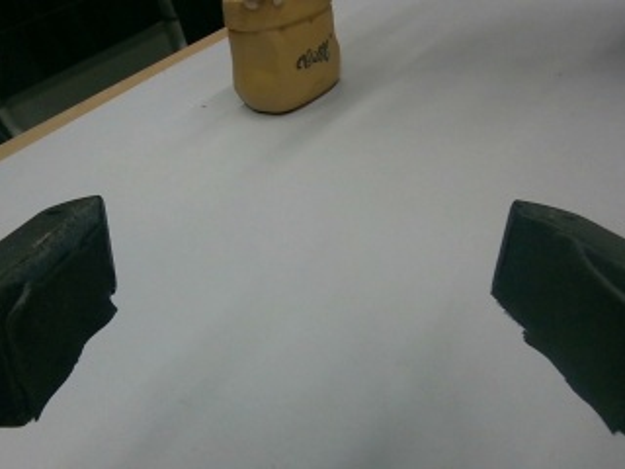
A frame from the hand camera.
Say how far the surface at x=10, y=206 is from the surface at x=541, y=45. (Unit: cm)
40.4
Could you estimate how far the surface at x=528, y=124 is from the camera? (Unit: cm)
25.4
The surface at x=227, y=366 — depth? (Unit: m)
0.164
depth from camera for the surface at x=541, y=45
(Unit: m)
0.325
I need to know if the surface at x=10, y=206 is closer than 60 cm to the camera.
yes
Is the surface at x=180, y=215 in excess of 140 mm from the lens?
yes
